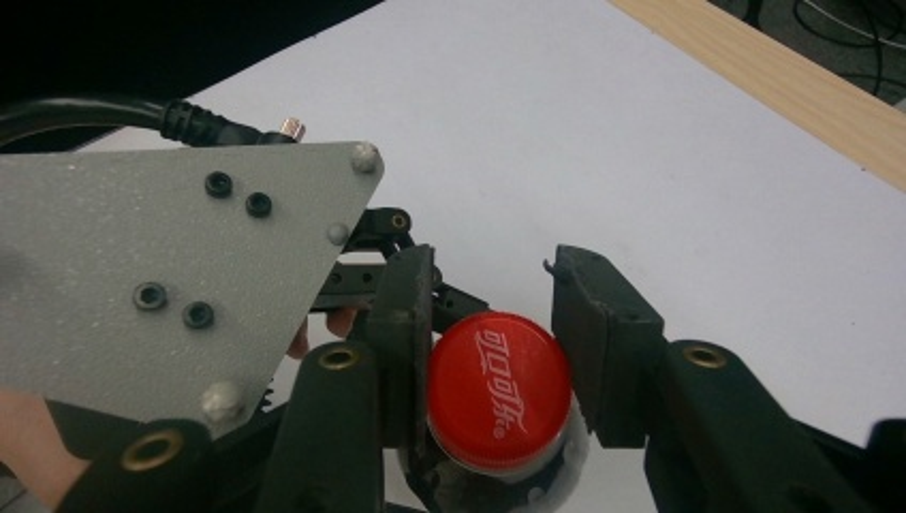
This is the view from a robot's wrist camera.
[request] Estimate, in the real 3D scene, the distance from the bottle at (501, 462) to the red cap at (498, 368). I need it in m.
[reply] about 0.018m
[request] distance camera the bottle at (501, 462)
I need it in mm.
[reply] about 90mm
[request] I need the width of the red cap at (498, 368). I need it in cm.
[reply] about 2.9cm
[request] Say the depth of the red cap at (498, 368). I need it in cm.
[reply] about 9.4cm
